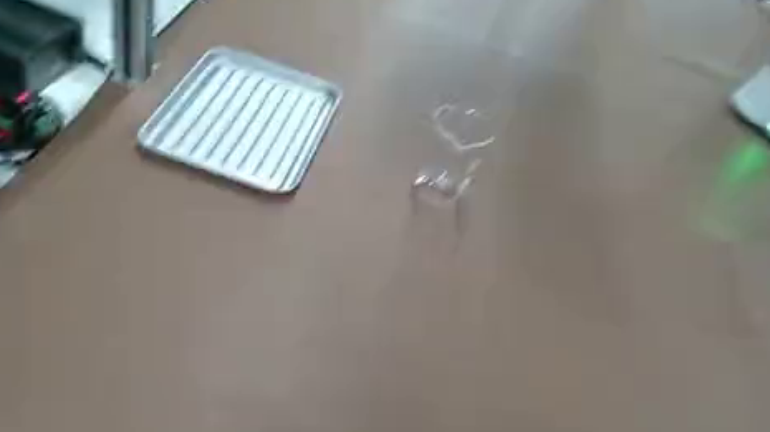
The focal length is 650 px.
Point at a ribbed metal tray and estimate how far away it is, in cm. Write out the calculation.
Location: (247, 120)
Endpoints: (172, 93), (319, 145)
Size in pixels = sqrt((319 - 172)^2 + (145 - 93)^2) = 156 px
True size: about 20.4 cm
Distance = focal length * true size / size in pixels = 650 * 20.4 / 156 = 85.0 cm
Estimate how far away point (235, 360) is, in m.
0.600
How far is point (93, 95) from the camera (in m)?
0.807
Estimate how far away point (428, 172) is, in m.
0.849
